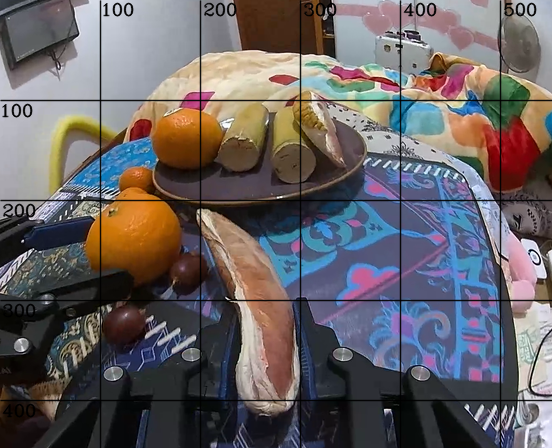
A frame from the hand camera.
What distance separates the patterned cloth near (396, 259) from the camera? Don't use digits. fourteen centimetres
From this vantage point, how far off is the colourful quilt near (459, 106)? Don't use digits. fifty-two centimetres
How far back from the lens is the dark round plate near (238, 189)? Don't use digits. twenty centimetres
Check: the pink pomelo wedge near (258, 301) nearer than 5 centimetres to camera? nope
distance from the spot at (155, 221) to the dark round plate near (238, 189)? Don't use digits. eight centimetres
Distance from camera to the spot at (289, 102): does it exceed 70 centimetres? nope
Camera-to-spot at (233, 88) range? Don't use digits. fifty-five centimetres
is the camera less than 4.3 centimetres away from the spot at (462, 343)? nope
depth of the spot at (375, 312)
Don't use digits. twelve centimetres
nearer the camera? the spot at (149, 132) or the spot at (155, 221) the spot at (155, 221)
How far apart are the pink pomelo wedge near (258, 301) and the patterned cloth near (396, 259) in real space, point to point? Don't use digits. nine centimetres
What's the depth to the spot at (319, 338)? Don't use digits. eight centimetres
